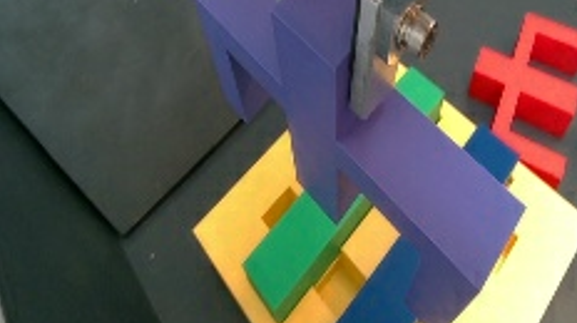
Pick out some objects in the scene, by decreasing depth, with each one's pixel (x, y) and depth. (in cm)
green block: [426, 95], 33.8 cm
blue block: [483, 145], 31.1 cm
green block: [304, 242], 28.9 cm

